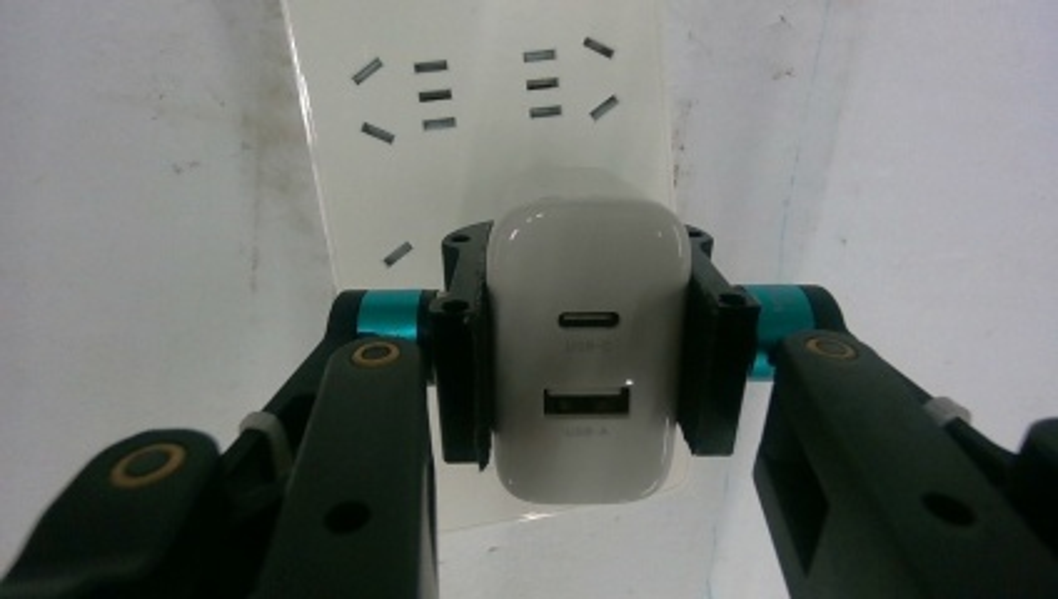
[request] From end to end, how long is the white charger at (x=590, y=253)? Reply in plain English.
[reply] 5 centimetres, roughly.
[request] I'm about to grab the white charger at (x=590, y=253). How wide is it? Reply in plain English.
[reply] 3 centimetres or so.
